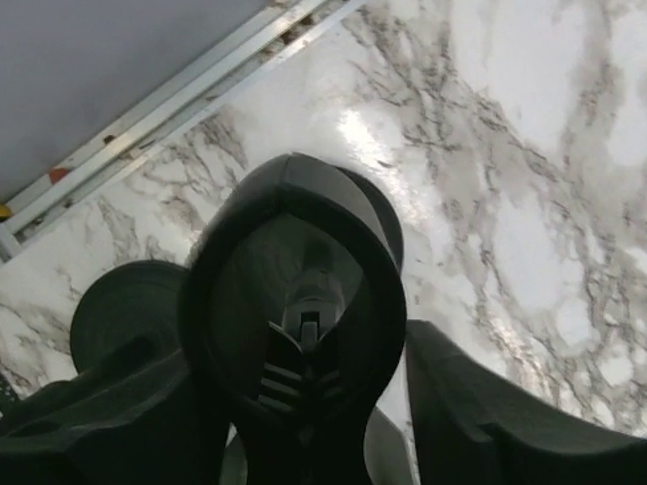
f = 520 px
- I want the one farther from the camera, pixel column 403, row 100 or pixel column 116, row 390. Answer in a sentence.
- Pixel column 403, row 100 is more distant.
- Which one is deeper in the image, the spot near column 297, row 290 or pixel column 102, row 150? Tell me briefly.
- Farther: pixel column 102, row 150
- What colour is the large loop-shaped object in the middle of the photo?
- Black
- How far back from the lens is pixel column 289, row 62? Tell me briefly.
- Close to 33.6 centimetres.
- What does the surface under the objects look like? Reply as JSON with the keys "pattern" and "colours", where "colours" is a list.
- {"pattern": "marble", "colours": ["white", "grey"]}
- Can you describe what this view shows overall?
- The camera looks down at a shiny surface with veins running through it. A big dark loop-shaped object fills the middle, with a round dark disc to its left and the dark gripper parts along the bottom. A plain grey panel edged by metal strips crosses the top left corner.
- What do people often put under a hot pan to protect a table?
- A trivet or heatproof mat
